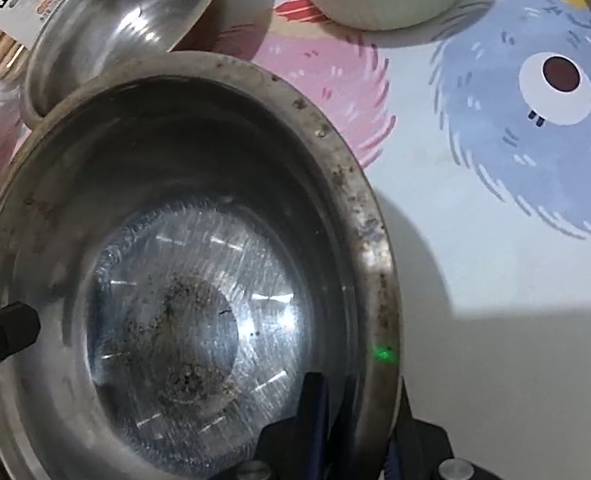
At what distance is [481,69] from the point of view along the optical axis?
19.1 cm

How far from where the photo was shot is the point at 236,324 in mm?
148

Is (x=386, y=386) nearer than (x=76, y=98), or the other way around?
(x=386, y=386)

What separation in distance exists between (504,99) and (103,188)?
7.18 inches

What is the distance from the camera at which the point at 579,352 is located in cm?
14.5

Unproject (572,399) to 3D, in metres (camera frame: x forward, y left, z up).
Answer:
(0.141, -0.111, -0.063)

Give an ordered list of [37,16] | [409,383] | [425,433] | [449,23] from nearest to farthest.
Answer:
[425,433]
[409,383]
[449,23]
[37,16]

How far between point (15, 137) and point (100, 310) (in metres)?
0.267

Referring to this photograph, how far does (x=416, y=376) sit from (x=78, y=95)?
0.170 metres

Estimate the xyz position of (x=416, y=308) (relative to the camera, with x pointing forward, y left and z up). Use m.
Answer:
(0.174, -0.050, -0.028)

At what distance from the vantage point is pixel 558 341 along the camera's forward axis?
150 millimetres

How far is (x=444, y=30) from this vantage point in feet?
0.671

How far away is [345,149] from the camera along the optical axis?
0.319 feet

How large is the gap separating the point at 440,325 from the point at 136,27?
30.9cm

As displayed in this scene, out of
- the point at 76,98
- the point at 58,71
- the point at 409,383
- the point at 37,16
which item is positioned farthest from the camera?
the point at 37,16

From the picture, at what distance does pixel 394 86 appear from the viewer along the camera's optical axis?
8.09 inches

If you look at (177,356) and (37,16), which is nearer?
(177,356)

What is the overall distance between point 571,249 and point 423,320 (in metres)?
0.071

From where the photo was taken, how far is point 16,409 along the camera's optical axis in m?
0.151

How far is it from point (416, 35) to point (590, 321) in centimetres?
16.6

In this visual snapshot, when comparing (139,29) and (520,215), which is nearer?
(520,215)

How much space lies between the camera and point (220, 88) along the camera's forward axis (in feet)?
0.373

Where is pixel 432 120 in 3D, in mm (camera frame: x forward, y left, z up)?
(194, -63, 58)
